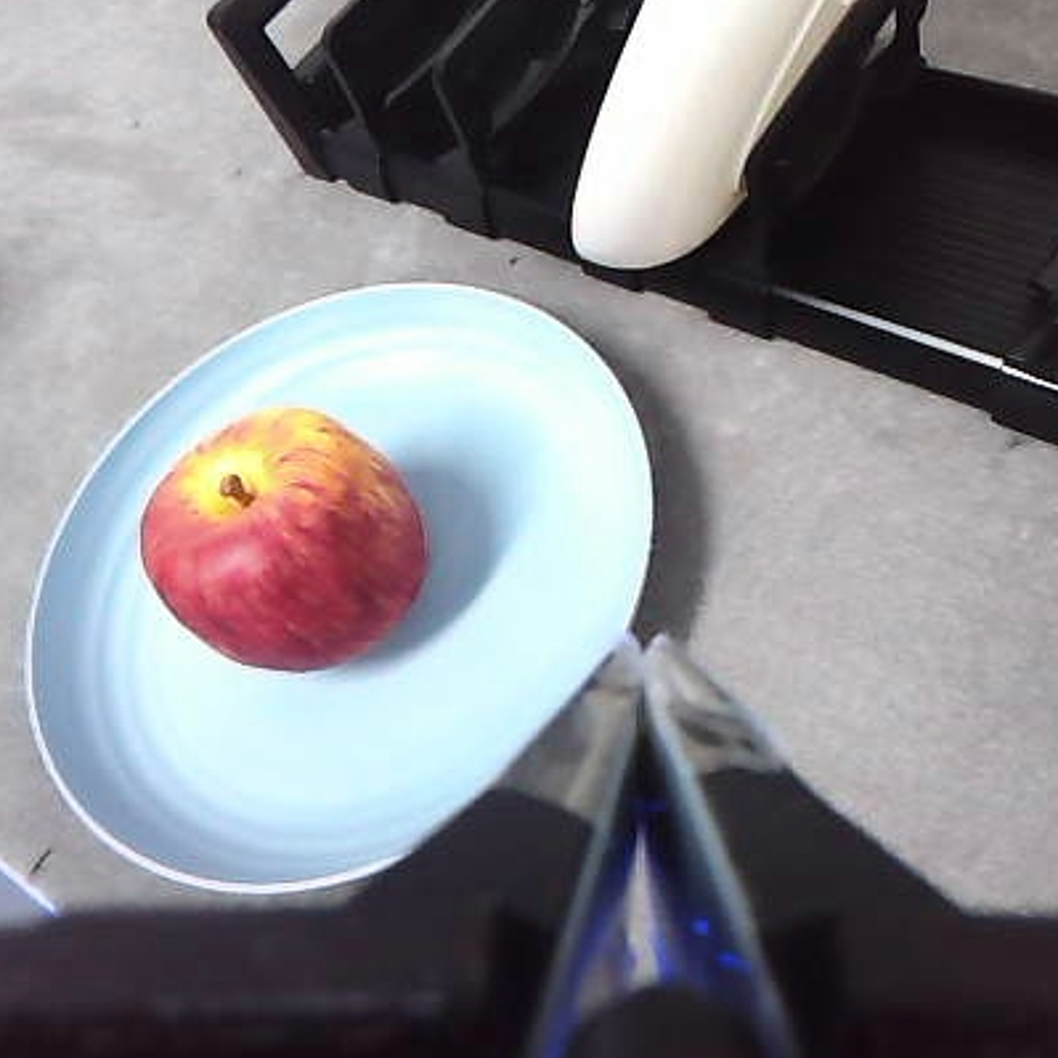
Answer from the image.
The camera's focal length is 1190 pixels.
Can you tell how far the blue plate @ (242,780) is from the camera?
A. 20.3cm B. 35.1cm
B

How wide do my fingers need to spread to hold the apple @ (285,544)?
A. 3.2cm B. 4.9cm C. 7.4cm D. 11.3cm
C

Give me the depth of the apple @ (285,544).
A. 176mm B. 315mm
B

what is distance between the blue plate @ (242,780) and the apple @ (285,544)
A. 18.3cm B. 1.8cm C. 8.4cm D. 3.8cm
C

